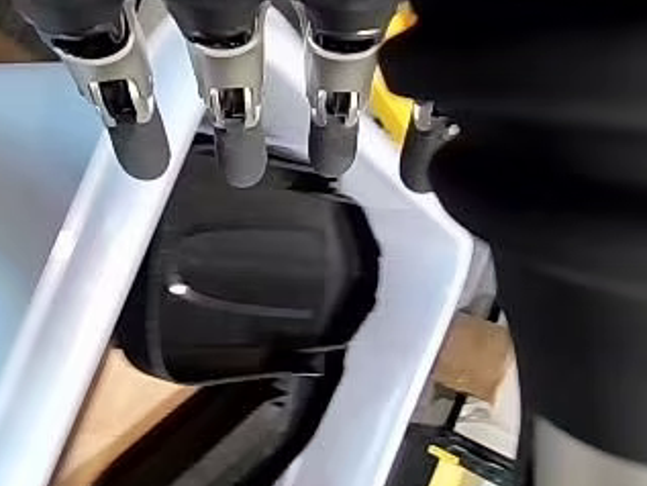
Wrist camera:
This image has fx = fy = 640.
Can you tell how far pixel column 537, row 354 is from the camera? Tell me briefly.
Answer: I'd say 7.0 centimeters.
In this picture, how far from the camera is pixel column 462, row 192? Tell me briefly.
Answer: Somewhere near 6.9 centimeters.
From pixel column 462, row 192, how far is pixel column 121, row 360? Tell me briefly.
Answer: Approximately 30.4 centimeters.
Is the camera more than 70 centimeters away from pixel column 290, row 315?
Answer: no
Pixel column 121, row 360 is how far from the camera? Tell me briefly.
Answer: 33.8 centimeters.
